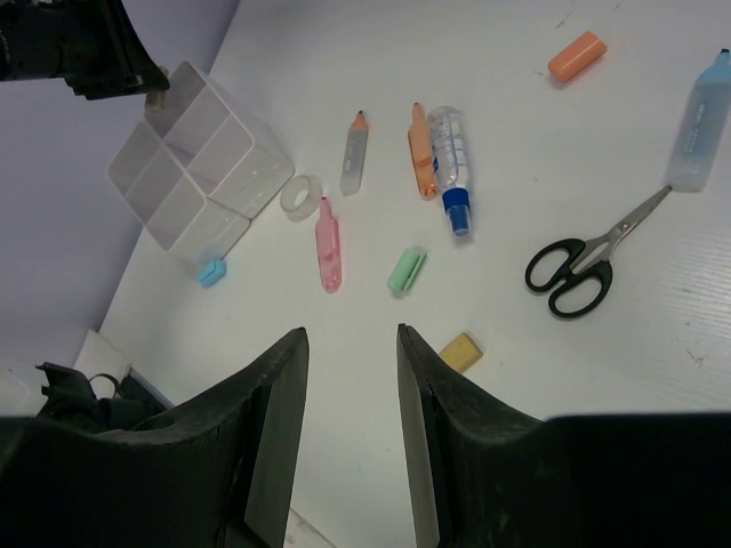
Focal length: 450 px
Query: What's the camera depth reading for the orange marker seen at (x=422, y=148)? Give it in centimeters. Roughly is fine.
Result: Around 44 centimetres.
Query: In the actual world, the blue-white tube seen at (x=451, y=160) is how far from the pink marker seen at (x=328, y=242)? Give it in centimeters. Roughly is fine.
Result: roughly 16 centimetres
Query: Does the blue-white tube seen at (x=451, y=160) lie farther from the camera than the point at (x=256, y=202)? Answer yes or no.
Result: no
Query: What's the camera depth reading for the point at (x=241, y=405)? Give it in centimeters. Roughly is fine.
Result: Estimated at 8 centimetres.
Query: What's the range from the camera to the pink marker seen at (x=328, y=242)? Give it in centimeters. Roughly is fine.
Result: The pink marker seen at (x=328, y=242) sits about 48 centimetres away.
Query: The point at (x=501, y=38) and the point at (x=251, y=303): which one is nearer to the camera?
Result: Going with the point at (x=501, y=38).
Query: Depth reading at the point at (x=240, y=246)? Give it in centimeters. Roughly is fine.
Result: It's 60 centimetres away.
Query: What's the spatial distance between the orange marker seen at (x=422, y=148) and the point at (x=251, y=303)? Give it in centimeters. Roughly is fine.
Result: My estimate is 27 centimetres.
